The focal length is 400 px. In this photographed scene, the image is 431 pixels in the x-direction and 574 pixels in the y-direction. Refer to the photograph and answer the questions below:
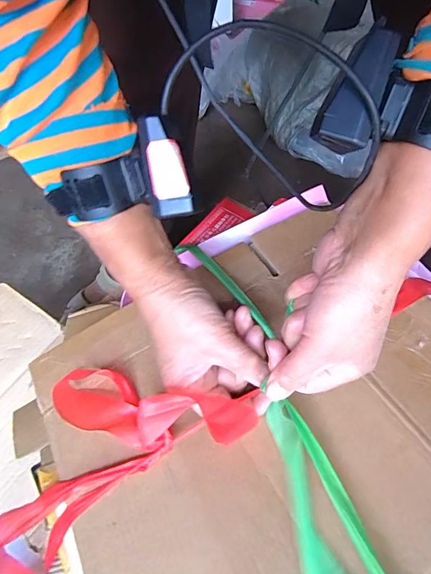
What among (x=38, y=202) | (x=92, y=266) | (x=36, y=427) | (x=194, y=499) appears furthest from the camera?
(x=38, y=202)

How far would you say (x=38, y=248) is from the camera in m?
0.881

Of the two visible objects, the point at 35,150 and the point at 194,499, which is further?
the point at 194,499

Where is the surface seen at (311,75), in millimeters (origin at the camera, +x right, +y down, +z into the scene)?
(226, -500, 880)

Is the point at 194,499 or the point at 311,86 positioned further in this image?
the point at 311,86

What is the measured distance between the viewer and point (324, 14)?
935 millimetres

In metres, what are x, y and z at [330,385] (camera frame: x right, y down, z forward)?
(0.080, 0.067, 0.274)

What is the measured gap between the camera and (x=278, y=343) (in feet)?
0.902

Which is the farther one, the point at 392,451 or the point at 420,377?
the point at 420,377

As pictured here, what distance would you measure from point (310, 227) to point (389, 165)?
0.203 metres

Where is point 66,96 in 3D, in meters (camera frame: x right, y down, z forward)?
(-0.093, -0.122, 0.251)

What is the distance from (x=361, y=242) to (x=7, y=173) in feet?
3.325

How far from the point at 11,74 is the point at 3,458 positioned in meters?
0.418

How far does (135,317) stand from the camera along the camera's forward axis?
1.309ft

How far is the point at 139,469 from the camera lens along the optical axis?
0.313 meters

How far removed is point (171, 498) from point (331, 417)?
0.422ft

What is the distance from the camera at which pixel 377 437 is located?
286 mm

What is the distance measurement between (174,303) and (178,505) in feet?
0.462

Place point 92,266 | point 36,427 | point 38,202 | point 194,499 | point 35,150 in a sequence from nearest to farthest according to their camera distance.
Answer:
point 35,150 → point 194,499 → point 36,427 → point 92,266 → point 38,202

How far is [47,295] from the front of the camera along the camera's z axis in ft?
2.632

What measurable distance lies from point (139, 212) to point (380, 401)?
229 mm

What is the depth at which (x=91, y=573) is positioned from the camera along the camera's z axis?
29.4cm

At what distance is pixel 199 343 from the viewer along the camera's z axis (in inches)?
11.46
